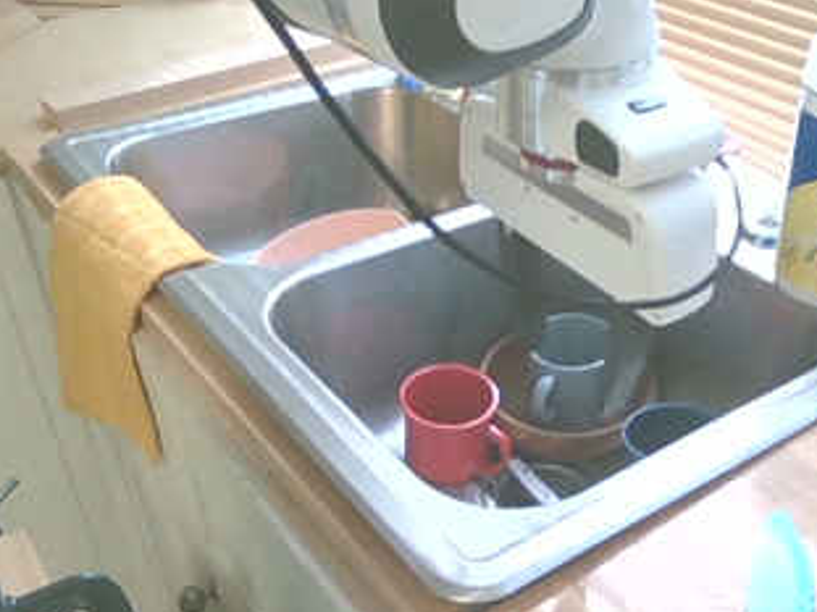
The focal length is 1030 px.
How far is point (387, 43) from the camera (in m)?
0.436
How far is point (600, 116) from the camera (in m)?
0.503
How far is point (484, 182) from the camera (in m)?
0.639
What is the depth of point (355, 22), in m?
0.445
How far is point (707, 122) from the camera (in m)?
0.512
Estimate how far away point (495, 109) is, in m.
0.599
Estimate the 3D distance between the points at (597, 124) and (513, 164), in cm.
11.6
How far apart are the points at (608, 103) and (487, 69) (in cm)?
8.7
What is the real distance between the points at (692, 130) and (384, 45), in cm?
15.8
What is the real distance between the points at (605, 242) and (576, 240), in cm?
2.7
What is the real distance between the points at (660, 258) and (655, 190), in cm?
3.4
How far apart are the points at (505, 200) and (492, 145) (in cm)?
3.4
